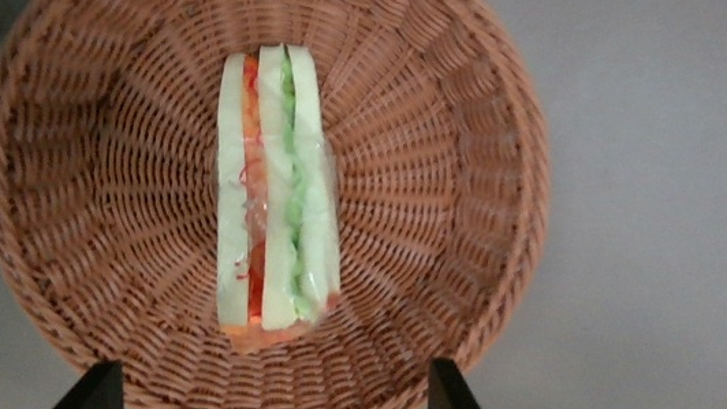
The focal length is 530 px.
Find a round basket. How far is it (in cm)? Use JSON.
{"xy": [99, 134], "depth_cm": 30.0}
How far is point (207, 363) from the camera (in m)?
0.306
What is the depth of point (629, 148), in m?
0.324
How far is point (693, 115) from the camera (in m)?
0.321
